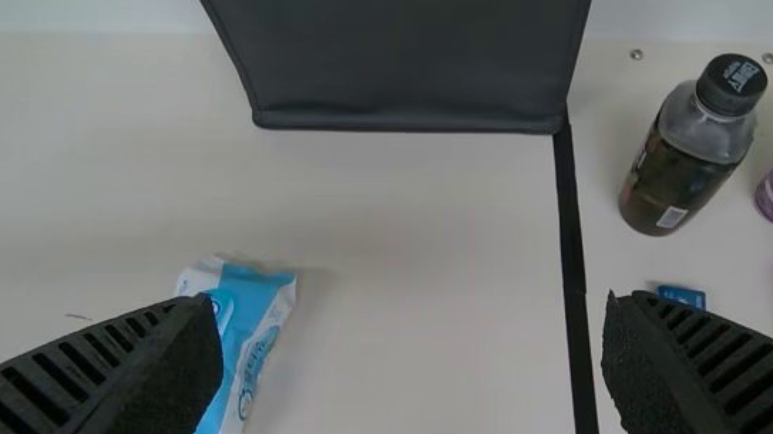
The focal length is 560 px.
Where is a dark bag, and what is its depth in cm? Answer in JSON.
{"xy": [352, 30], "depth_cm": 44.0}
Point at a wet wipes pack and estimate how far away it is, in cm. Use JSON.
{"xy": [254, 300], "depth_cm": 41.7}
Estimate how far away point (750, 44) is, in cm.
60.4
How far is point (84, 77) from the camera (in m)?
0.567
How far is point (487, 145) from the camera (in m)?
0.537
